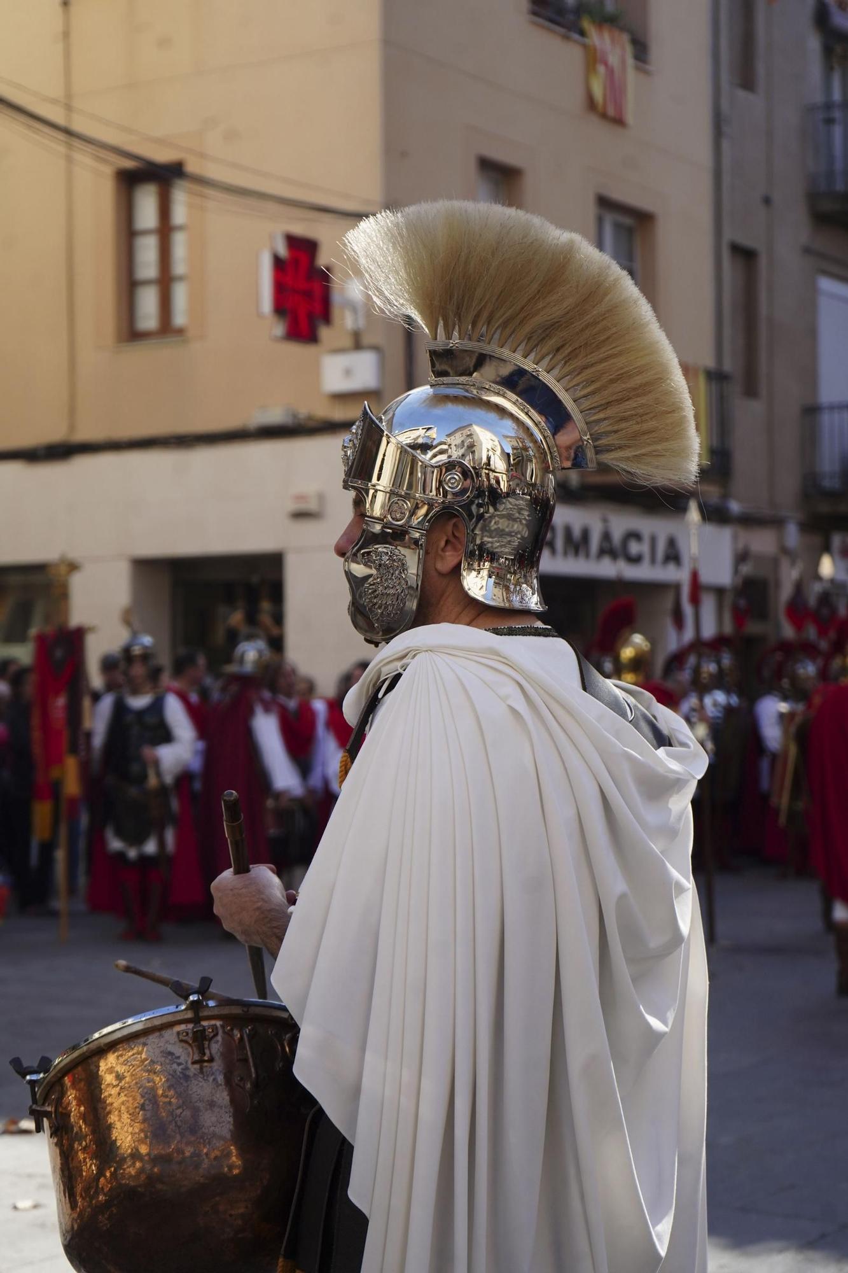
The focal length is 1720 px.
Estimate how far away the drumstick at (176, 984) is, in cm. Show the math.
Opposite edges: (114, 962), (240, 1002)
Real span ~ 21.6 cm
Span in the image = sqrt((240 - 114)**2 + (1002 - 962)**2) = 132 px
Depth = focal length * real span / span in the image = 1720 * 21.6 / 132 = 281.5 cm
